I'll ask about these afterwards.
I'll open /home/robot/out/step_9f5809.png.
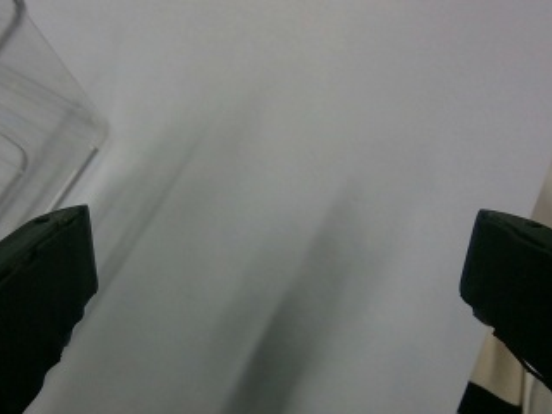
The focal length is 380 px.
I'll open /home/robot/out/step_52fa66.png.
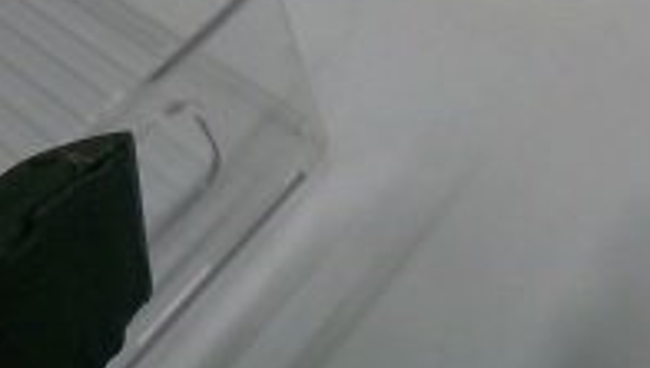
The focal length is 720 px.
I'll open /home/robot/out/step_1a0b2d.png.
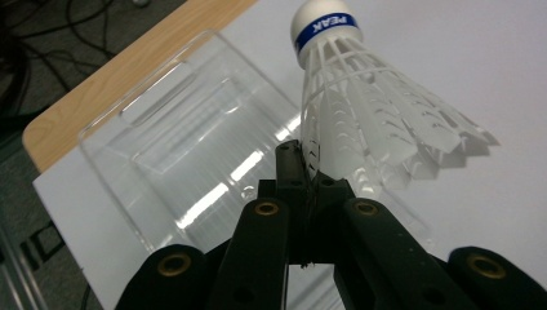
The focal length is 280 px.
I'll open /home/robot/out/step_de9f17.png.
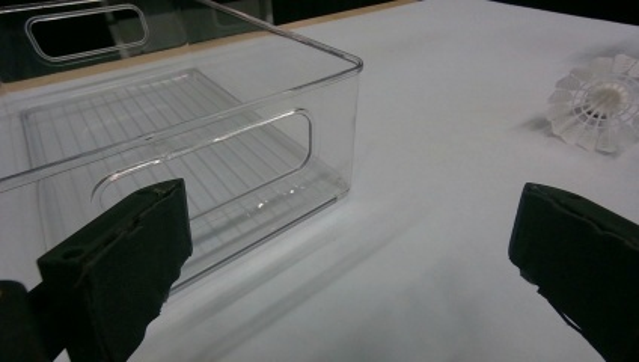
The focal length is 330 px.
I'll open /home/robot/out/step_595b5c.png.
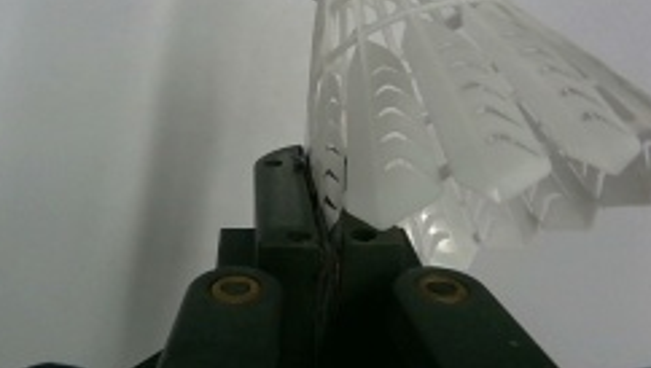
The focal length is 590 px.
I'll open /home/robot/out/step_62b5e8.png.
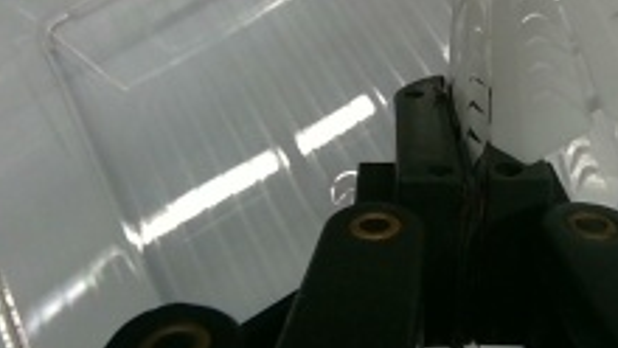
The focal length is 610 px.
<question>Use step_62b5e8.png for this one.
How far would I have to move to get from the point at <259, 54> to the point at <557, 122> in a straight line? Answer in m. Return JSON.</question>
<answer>{"estimate_m": 0.169}</answer>
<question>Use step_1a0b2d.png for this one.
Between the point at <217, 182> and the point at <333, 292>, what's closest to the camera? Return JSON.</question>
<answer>{"estimate": "point at <333, 292>"}</answer>
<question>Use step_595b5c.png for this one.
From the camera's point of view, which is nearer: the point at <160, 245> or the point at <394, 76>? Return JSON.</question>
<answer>{"estimate": "point at <394, 76>"}</answer>
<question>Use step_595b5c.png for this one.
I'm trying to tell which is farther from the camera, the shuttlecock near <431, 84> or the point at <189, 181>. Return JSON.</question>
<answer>{"estimate": "point at <189, 181>"}</answer>
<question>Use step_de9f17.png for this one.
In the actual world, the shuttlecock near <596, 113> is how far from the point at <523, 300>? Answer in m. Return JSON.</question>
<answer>{"estimate_m": 0.163}</answer>
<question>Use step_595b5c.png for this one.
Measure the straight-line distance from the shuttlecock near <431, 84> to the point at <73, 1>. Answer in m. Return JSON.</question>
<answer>{"estimate_m": 0.194}</answer>
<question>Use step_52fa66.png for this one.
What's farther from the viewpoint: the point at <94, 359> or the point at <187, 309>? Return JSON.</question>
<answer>{"estimate": "point at <187, 309>"}</answer>
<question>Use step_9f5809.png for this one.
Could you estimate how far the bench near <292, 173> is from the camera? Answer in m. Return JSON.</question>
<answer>{"estimate_m": 0.178}</answer>
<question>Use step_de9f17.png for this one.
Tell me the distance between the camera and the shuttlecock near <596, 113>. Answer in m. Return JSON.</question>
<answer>{"estimate_m": 0.225}</answer>
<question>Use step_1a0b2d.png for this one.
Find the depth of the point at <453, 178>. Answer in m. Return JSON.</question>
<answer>{"estimate_m": 0.265}</answer>
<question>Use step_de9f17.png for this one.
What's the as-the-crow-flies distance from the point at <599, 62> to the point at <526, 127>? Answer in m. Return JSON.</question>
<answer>{"estimate_m": 0.059}</answer>
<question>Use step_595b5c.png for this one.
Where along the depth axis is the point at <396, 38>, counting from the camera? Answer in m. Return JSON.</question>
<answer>{"estimate_m": 0.090}</answer>
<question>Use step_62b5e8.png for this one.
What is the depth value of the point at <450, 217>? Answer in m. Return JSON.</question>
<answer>{"estimate_m": 0.082}</answer>
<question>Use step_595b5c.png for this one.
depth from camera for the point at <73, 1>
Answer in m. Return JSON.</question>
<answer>{"estimate_m": 0.227}</answer>
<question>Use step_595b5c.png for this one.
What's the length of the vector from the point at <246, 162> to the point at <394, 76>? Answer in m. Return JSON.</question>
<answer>{"estimate_m": 0.149}</answer>
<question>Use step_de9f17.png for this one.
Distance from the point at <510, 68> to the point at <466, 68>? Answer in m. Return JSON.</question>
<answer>{"estimate_m": 0.048}</answer>
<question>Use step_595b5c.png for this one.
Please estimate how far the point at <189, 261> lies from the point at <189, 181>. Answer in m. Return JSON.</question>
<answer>{"estimate_m": 0.032}</answer>
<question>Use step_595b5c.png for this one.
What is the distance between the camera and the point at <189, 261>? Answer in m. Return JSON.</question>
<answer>{"estimate_m": 0.224}</answer>
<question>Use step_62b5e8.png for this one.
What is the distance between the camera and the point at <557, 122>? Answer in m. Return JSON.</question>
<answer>{"estimate_m": 0.081}</answer>
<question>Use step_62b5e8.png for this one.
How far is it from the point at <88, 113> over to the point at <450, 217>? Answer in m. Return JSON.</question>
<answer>{"estimate_m": 0.194}</answer>
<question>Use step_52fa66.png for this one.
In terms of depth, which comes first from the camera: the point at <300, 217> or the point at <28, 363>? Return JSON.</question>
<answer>{"estimate": "point at <28, 363>"}</answer>
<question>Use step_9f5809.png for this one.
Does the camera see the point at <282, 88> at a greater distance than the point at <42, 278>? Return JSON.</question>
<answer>{"estimate": true}</answer>
